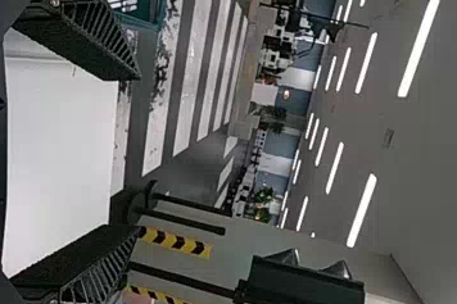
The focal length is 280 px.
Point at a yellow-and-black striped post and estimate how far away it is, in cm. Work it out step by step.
Position in the image: (157, 237)
Endpoints: (145, 234), (209, 252)
Apparent size = √((209 − 145)² + (252 − 234)²) = 66 px
Real size ≈ 62.6 cm
Distance from the camera = focal length × real size ÷ apparent size = 280 × 62.6 ÷ 66 = 265.6 cm
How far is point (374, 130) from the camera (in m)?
4.564
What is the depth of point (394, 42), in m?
4.567
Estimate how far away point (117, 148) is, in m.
2.102
